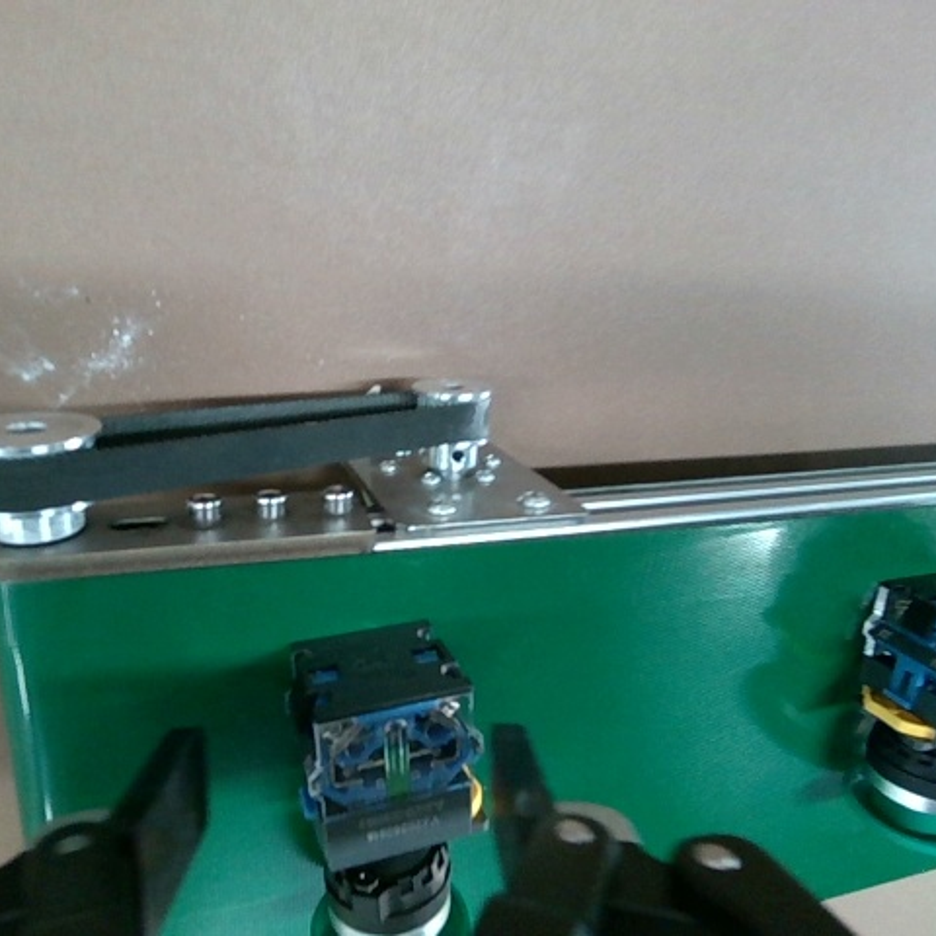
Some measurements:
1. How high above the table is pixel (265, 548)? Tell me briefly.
Its height is 0.066 metres.
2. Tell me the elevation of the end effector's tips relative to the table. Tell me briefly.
The tips are 0.085 metres up.
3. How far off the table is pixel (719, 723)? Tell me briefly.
Its height is 0.071 metres.
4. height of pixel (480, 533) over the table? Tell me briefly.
Its height is 0.068 metres.
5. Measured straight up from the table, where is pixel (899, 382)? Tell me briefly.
Its height is 0.000 metres.
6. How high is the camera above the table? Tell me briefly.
The camera is at 0.215 metres.
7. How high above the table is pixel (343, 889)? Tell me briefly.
It's 0.083 metres up.
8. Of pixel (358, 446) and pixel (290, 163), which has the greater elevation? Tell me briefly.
It's pixel (358, 446).
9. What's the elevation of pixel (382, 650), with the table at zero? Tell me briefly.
It's 0.074 metres up.
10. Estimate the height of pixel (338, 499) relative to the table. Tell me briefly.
Its height is 0.057 metres.
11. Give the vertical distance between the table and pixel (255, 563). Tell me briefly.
It's 0.069 metres up.
